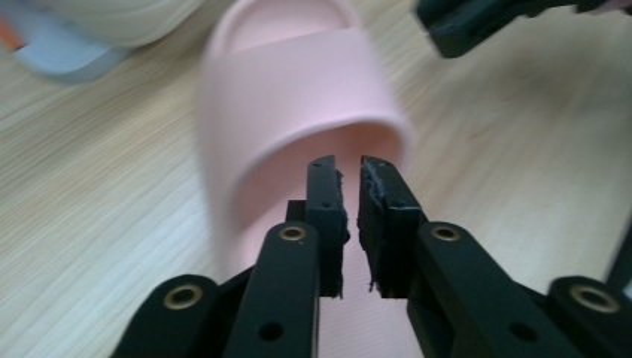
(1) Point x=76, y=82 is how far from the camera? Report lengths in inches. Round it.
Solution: 8 inches.
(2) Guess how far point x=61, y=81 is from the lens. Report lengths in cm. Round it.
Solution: 19 centimetres.
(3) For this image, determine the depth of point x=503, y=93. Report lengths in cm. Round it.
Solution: 25 centimetres.
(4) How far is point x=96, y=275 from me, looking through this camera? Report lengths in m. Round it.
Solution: 0.16 metres.
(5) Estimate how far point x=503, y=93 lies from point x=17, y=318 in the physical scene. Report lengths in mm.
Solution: 331 millimetres.
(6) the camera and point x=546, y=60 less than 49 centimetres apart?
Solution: Yes.
